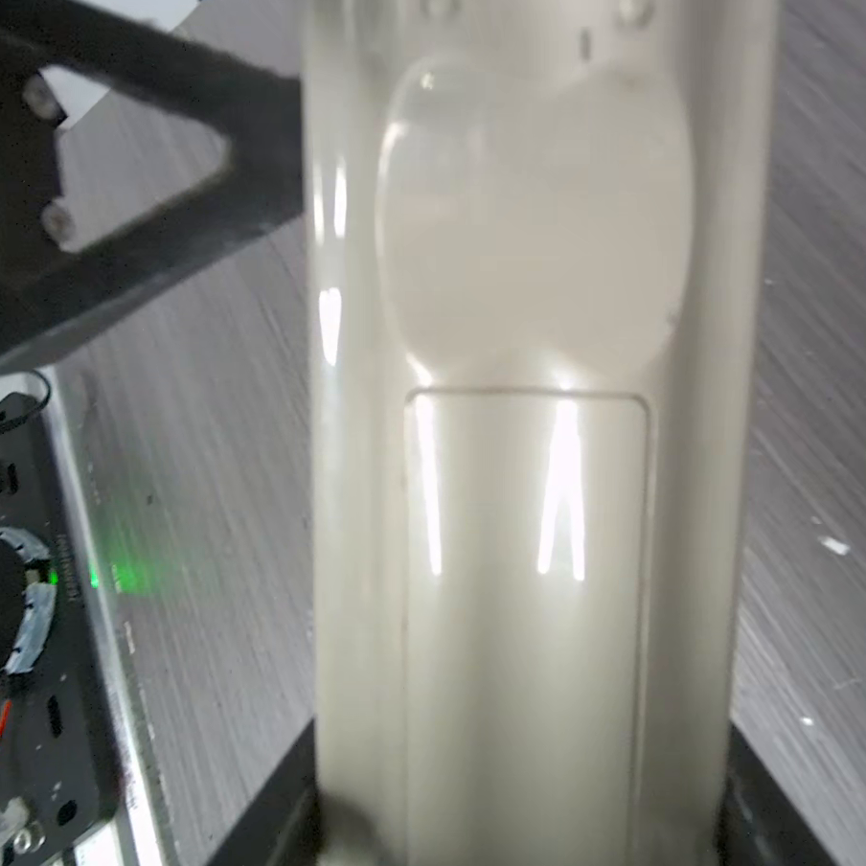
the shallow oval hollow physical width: 30 mm.
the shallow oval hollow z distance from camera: 61 mm.
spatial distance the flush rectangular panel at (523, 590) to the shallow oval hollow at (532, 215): 34 mm.
